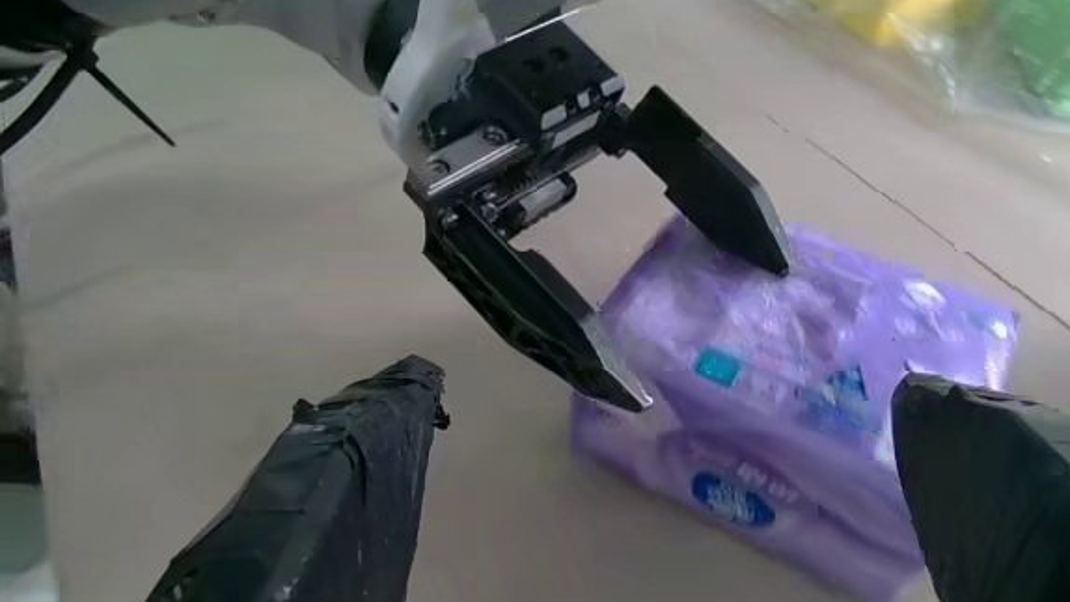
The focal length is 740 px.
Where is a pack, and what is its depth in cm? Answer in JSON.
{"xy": [839, 399], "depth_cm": 20.5}
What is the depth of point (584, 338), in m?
0.193
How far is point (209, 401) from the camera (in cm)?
26.0
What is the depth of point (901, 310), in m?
0.224
